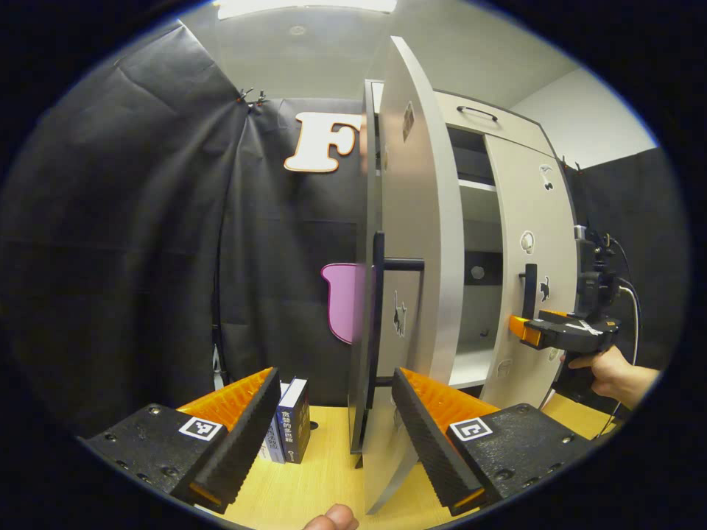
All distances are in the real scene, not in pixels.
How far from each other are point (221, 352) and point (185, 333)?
0.515 feet

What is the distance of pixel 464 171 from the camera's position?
642 mm

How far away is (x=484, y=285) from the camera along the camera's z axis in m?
0.653

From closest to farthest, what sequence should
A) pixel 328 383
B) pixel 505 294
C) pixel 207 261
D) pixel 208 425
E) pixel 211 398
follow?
pixel 208 425 → pixel 211 398 → pixel 505 294 → pixel 207 261 → pixel 328 383

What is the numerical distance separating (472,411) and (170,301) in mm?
604

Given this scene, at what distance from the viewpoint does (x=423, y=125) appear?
135mm

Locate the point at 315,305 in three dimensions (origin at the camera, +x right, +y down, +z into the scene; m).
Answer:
(-0.113, 0.138, 0.693)

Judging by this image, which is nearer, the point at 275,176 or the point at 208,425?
the point at 208,425

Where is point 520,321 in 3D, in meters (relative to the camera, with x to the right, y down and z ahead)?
(0.290, 0.107, 0.321)

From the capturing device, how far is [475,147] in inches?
18.76

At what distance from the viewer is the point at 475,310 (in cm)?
64.7

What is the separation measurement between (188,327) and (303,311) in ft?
1.131

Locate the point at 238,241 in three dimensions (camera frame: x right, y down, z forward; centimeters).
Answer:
(-33.4, -8.1, 62.9)

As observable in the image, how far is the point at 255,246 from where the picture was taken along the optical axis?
26.26 inches

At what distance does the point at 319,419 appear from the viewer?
24.58 inches

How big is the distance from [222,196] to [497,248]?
0.875m

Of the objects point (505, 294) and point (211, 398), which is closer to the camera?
point (211, 398)

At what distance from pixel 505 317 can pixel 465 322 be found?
0.307 metres

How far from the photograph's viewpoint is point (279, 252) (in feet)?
2.242

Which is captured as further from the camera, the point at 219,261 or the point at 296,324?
the point at 296,324

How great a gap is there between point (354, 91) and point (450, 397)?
44.10 inches

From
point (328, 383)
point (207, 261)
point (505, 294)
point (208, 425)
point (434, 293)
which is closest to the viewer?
point (208, 425)

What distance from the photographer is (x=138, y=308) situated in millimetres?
326
